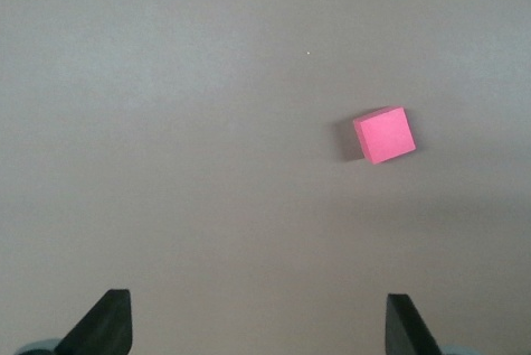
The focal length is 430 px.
> Under 100 cm from my fingertips to the red cube located at (383, 133)?
(A) Yes
(B) No
(A)
